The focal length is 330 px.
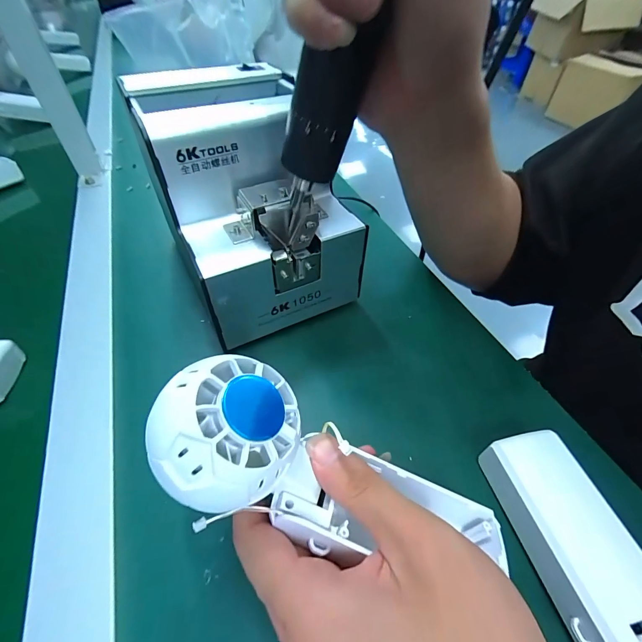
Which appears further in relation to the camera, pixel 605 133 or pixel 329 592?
pixel 605 133

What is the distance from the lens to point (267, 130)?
21.7cm

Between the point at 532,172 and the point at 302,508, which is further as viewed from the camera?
the point at 532,172

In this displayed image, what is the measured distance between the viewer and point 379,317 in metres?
0.305

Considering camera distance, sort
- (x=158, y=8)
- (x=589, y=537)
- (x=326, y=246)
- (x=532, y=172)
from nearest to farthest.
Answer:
(x=589, y=537)
(x=326, y=246)
(x=532, y=172)
(x=158, y=8)

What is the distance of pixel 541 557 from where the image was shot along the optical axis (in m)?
0.173

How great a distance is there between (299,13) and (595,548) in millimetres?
276

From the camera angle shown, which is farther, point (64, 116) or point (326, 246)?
point (64, 116)

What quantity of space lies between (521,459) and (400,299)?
6.60 inches

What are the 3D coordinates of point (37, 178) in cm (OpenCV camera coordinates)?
(-54.7, -27.6, 64.5)

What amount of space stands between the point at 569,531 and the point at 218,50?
1.934ft

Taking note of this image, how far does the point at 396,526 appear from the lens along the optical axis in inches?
5.10

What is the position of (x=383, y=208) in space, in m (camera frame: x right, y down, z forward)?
(0.076, -0.138, 0.410)

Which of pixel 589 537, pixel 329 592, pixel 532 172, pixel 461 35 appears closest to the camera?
pixel 329 592

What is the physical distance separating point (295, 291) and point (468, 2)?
17.8 centimetres

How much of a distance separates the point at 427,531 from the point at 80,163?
0.545 m

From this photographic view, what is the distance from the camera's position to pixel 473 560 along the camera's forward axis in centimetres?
12.6

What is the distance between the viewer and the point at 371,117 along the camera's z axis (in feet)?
0.598

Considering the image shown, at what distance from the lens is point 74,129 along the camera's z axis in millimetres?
416

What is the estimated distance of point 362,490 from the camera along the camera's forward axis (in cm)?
14.2

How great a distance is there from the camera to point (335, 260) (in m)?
0.253

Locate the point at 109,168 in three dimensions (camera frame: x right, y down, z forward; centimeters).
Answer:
(-29.6, -21.3, 46.6)

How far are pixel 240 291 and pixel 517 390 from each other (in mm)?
215
